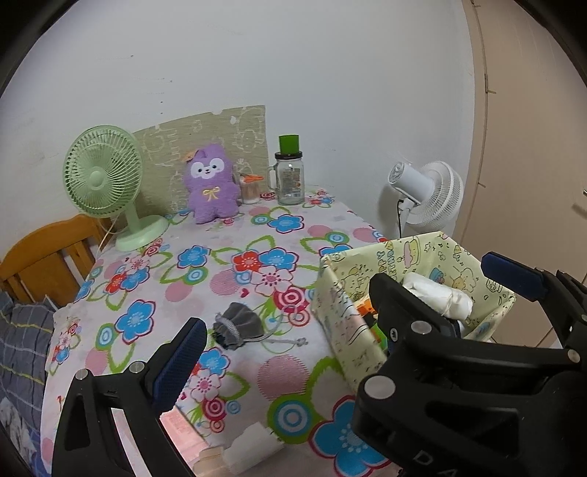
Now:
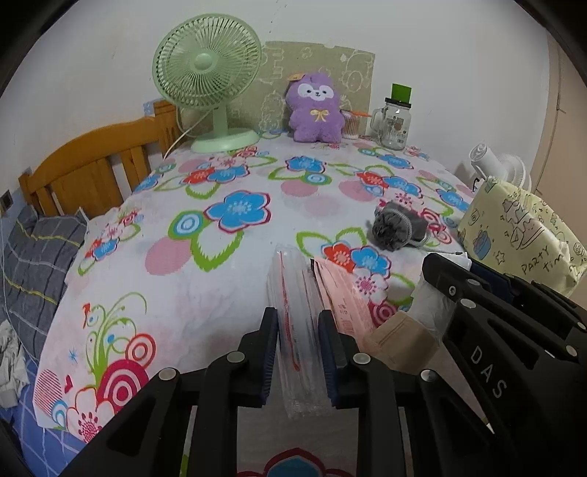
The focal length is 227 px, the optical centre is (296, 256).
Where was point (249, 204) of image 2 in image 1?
[142, 314]
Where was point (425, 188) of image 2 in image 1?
[305, 254]
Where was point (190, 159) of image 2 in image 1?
[113, 260]
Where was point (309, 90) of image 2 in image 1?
[200, 169]
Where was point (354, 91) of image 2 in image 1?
[250, 151]
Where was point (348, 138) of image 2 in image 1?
[248, 204]
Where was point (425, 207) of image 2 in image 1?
[291, 284]
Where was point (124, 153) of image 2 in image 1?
[70, 248]
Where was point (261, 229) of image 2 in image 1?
[145, 340]
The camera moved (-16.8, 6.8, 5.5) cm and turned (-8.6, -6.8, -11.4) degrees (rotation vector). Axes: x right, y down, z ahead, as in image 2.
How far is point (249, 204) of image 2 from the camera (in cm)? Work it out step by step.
Same point in image 1: (142, 314)
Lens distortion: too large to triangulate
Depth by eye ≈ 28.5 cm
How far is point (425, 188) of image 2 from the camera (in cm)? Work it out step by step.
Same point in image 1: (305, 254)
Lens distortion: too large to triangulate
Depth by eye ≈ 35.7 cm
